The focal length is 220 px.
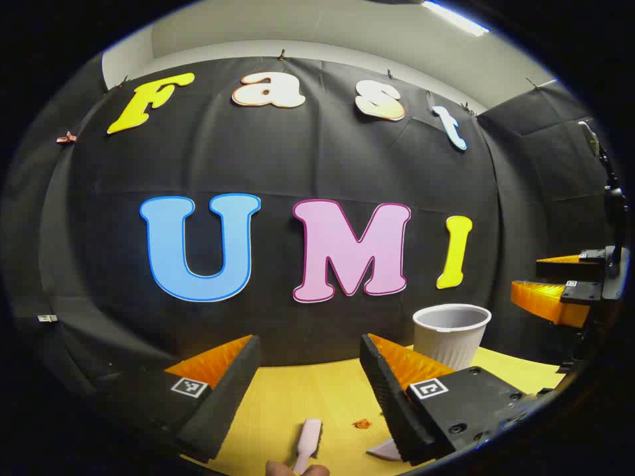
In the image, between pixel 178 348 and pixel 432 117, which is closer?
pixel 178 348

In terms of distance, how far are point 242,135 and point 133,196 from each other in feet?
1.170

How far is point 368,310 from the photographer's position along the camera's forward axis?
1.888 ft

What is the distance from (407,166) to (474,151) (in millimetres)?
414

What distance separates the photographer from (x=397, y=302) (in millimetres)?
584

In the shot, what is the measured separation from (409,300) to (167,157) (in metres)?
0.853

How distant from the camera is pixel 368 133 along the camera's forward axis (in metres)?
0.567

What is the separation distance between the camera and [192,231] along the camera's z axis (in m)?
0.460

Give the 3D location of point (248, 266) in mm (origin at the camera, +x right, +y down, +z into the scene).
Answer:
(-168, 79, 490)

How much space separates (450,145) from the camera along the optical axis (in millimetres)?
624

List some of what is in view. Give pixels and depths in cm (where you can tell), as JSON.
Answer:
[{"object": "yellow wooden desktop", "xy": [294, 396], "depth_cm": 38.2}, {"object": "orange scrap", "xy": [362, 424]}, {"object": "small pale pink plastic broom", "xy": [308, 442]}]

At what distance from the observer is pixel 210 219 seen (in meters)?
0.470

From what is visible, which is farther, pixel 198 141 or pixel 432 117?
pixel 432 117

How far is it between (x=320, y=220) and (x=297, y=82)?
1.715ft

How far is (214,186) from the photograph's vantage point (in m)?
0.473

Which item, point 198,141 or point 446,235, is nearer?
point 198,141

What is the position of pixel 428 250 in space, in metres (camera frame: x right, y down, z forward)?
(0.358, 0.042, 0.613)

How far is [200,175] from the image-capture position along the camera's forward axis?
461 millimetres
